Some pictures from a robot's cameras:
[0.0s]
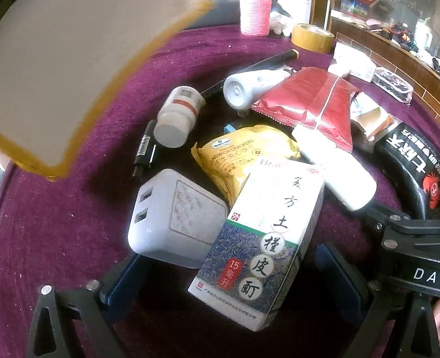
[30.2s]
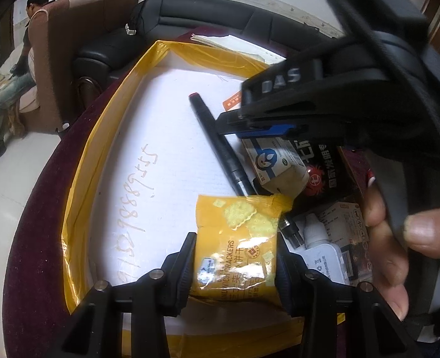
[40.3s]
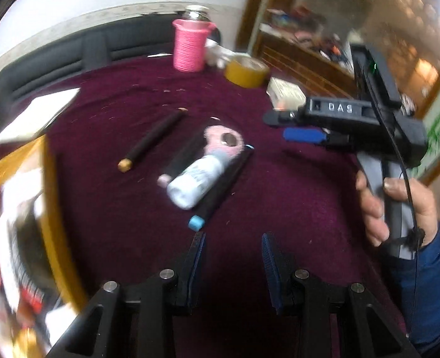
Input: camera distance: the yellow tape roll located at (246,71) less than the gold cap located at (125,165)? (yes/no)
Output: no
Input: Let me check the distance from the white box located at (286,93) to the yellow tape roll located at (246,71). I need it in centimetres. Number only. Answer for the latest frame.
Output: 10.9
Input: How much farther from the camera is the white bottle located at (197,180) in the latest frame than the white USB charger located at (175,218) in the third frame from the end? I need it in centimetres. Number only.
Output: 9.3
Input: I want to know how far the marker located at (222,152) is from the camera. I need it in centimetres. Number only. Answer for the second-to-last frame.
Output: 16.3
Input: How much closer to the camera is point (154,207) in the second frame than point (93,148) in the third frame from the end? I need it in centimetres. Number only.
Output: 6.4
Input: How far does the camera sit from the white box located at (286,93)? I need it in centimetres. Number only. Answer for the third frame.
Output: 34.8
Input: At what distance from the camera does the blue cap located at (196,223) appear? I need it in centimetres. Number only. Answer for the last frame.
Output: 18.2
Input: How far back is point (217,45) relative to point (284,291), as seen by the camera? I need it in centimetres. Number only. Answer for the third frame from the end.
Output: 30.0
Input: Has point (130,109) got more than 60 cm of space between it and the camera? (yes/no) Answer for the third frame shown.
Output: no
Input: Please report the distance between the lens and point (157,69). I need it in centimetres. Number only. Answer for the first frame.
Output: 31.1
